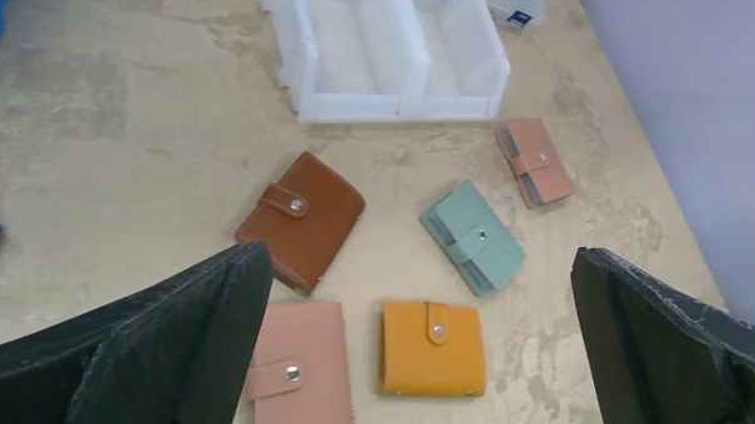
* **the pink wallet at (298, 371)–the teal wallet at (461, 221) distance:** 22cm
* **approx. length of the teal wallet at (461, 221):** 11cm
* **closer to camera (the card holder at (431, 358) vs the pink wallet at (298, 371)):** the pink wallet
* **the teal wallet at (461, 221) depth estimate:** 55cm
